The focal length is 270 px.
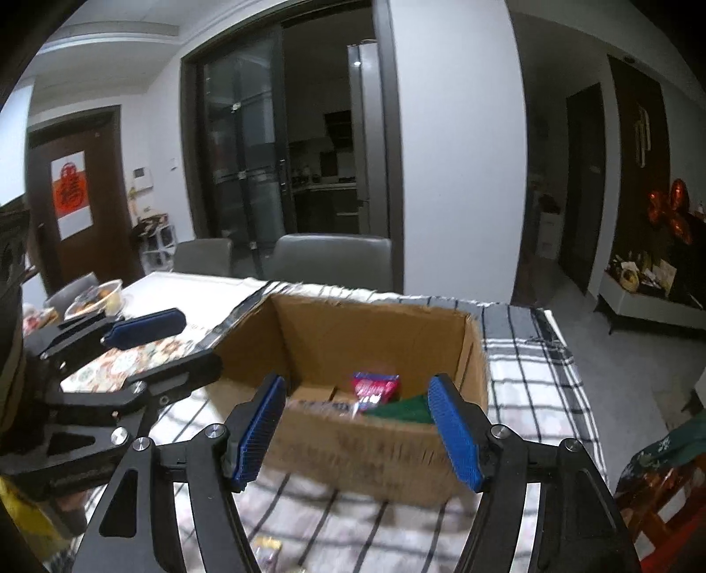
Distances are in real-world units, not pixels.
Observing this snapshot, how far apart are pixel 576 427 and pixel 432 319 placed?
0.885 ft

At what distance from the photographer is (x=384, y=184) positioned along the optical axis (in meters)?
1.314

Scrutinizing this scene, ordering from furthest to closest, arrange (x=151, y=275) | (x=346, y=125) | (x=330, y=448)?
1. (x=346, y=125)
2. (x=151, y=275)
3. (x=330, y=448)

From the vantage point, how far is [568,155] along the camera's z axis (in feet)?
6.827

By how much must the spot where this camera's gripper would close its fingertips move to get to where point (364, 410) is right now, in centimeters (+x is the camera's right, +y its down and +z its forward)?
(0.7, 8.5, 16.6)

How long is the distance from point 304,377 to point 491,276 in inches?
47.35

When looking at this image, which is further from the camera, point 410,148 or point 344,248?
point 410,148

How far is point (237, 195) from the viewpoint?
5.405ft

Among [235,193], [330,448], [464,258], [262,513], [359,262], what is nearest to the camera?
[330,448]

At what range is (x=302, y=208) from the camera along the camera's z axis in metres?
3.466

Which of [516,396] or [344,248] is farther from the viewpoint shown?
[344,248]

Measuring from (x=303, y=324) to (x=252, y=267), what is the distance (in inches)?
69.05

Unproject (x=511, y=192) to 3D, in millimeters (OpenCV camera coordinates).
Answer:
(711, -513, 1037)

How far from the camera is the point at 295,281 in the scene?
0.747 meters

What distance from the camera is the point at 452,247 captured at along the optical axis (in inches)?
49.98

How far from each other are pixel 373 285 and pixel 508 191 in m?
0.889

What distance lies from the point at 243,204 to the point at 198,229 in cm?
46.5

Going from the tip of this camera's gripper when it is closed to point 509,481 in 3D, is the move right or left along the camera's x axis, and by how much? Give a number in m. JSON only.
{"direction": "right", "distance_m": 0.041}

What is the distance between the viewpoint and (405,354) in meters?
0.299

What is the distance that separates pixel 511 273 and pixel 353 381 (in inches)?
47.58

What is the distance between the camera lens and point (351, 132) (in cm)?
300.8

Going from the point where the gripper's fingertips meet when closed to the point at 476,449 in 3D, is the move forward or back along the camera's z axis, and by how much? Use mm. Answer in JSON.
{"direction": "back", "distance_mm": 59}

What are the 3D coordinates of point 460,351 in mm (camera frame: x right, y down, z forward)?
(112, 52, 276)

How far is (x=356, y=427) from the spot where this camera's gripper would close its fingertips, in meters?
0.048

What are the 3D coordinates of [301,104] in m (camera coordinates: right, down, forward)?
(-0.766, -2.727, 2.928)

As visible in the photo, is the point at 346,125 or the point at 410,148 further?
the point at 346,125

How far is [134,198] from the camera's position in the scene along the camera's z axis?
158.0 cm
